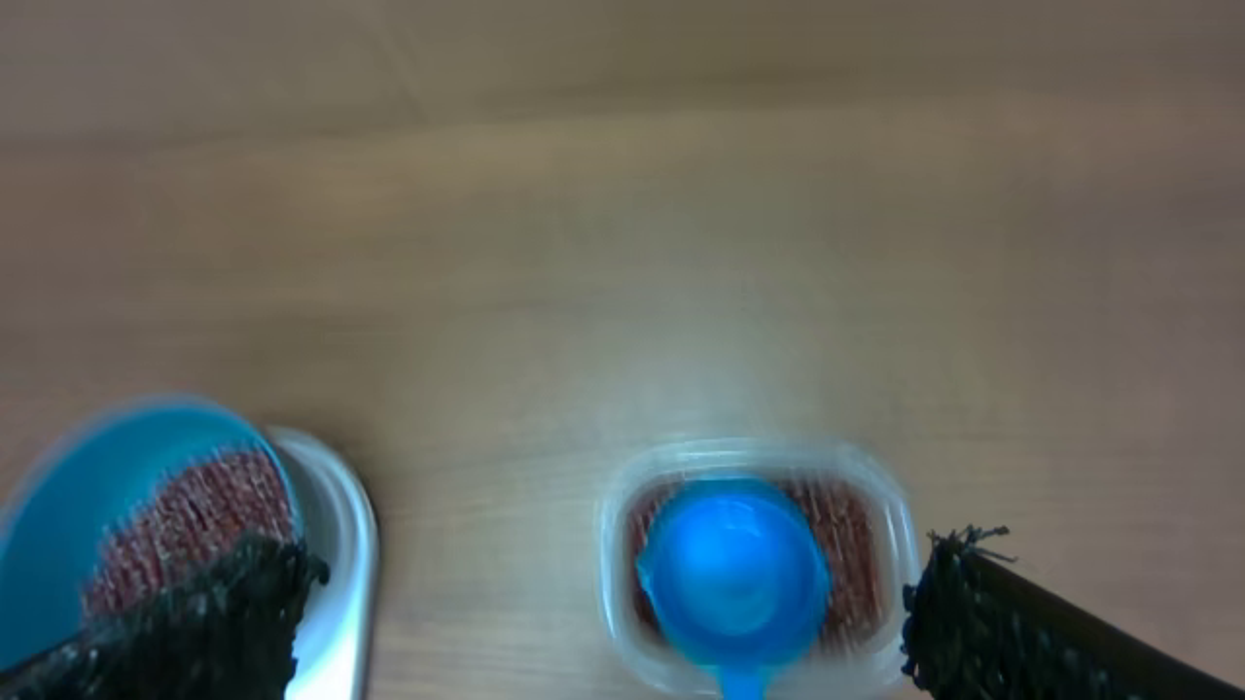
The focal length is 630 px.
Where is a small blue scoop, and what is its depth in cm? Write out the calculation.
Location: (732, 566)
Endpoints: (671, 641), (801, 516)
Span in the image = sqrt((801 - 671)**2 + (641 - 516)**2) = 180 px
True span ~ 9.3 cm
Depth = focal length * true span / span in the image = 630 * 9.3 / 180 = 32.5 cm
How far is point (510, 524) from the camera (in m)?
0.405
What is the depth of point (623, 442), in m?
0.413
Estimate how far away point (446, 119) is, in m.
0.501
